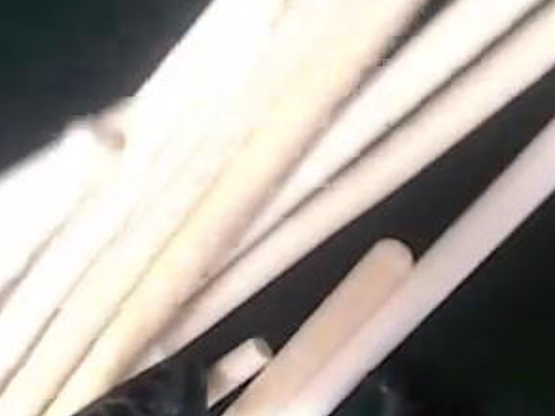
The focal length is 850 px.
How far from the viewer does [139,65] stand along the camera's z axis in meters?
0.11

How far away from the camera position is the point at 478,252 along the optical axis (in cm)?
11.8

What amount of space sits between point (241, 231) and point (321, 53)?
2.7 centimetres

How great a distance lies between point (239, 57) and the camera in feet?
0.35

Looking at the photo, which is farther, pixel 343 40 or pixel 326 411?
pixel 326 411

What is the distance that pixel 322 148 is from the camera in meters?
0.11

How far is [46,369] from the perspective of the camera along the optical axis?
0.432 feet

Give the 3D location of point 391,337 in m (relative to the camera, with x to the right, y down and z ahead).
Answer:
(0.017, 0.019, 0.125)

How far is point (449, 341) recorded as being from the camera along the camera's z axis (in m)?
0.12

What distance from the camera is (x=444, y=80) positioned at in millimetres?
107

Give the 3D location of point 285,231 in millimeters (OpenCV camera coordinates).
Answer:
(1, 3, 119)

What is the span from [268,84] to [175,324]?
0.04m

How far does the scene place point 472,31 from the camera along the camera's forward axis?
0.10 metres

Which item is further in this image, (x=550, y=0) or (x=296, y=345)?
(x=296, y=345)

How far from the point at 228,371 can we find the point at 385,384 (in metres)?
0.02

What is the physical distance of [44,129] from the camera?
0.11 m

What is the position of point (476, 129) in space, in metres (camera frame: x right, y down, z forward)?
(0.025, -0.010, 0.109)

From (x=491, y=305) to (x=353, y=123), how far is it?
0.03 m
